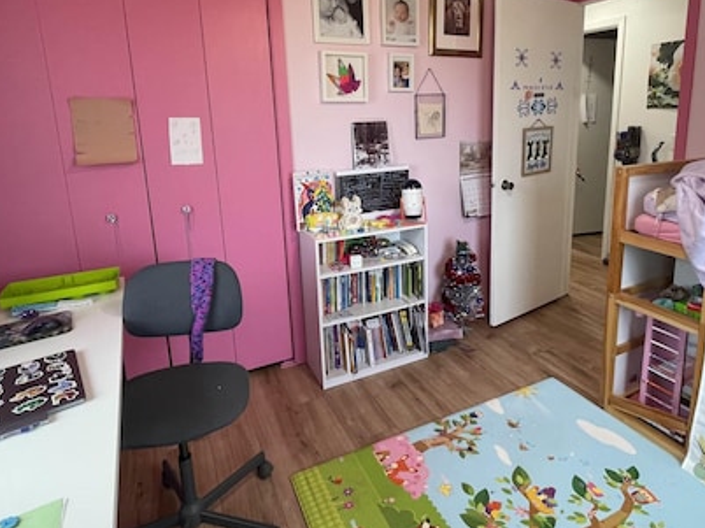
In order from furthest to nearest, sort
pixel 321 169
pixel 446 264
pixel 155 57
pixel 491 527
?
1. pixel 446 264
2. pixel 321 169
3. pixel 155 57
4. pixel 491 527

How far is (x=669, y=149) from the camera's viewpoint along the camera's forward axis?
3.26 metres

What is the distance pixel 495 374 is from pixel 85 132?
2.26m

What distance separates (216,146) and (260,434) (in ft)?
4.39

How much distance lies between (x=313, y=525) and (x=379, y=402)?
69 centimetres

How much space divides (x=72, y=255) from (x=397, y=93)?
1761 millimetres

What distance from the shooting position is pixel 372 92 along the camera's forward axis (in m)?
2.37

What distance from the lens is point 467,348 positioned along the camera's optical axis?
8.80 ft

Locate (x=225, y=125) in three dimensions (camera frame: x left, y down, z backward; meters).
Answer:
(0.60, -0.69, -2.16)

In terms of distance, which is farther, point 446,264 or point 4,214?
point 446,264

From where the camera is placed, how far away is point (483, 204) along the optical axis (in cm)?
285

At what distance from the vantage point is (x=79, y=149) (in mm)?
1976

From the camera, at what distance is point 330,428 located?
215 cm

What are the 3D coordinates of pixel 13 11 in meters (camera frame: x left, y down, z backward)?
(1.30, -1.00, -1.76)

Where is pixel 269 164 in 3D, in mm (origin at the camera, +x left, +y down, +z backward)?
(411, -529, -2289)

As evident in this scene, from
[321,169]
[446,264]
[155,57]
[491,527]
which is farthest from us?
[446,264]

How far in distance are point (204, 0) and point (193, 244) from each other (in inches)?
45.0

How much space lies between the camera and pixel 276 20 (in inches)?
81.6

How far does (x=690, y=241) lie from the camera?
144cm

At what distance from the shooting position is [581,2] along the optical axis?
2.57m

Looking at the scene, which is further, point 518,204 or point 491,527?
point 518,204

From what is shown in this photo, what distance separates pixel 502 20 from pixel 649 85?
1.91 m
